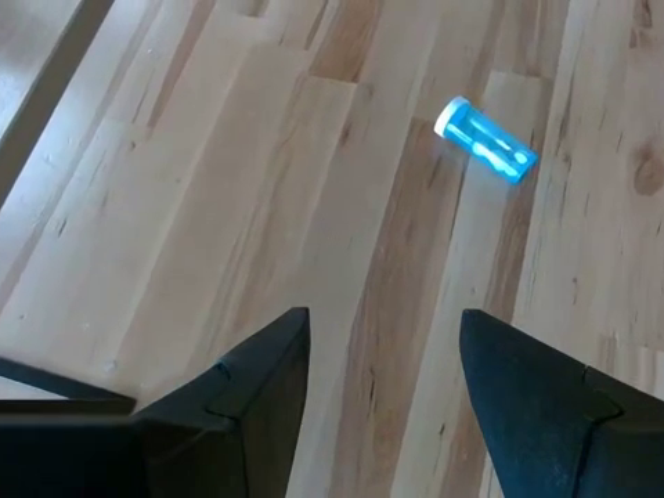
Does a forward move of 0.4 m take the gripper's fingertips past the light blue bottle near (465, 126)? Answer yes or no.
yes

The light blue bottle must be brought in line with the gripper. Does it move left or right in the image?
left

Gripper should back off from the light blue bottle. Down or up in the image?
down

